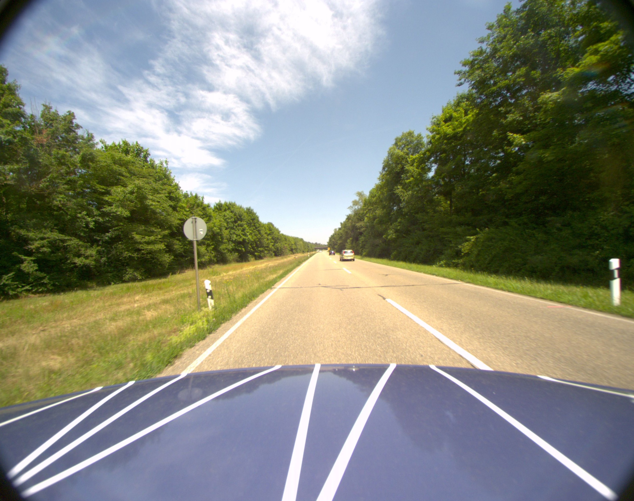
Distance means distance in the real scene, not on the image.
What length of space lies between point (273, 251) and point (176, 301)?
71.4 meters

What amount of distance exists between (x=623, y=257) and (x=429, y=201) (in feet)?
72.5

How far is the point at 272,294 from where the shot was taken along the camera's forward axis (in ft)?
28.0

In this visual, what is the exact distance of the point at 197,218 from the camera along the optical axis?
29.9 m

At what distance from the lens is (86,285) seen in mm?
16133

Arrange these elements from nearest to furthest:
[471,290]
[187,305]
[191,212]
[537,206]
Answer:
[187,305] < [471,290] < [537,206] < [191,212]

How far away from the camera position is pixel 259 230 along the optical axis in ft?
197

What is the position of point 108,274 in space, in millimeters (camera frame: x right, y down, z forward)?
(-16394, 1689, 17397)

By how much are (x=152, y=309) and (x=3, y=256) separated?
13751 mm

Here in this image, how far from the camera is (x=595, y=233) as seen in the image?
8684mm

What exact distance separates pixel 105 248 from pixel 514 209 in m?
29.6

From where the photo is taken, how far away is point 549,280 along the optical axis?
10.2 m

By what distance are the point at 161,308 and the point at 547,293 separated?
491 inches

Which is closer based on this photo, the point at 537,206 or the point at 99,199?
the point at 537,206

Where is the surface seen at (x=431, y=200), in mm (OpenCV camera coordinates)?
(14184, -6506, 27920)

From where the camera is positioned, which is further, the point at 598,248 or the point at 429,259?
the point at 429,259

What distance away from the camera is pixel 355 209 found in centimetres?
5286

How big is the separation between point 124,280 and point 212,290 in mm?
14199

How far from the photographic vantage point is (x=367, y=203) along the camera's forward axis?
3814 cm

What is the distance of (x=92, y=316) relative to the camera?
8.31 m

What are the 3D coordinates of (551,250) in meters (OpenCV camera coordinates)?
(10.08, -0.09, 9.60)

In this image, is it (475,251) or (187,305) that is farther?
(475,251)

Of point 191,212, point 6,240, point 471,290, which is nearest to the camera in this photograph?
point 471,290
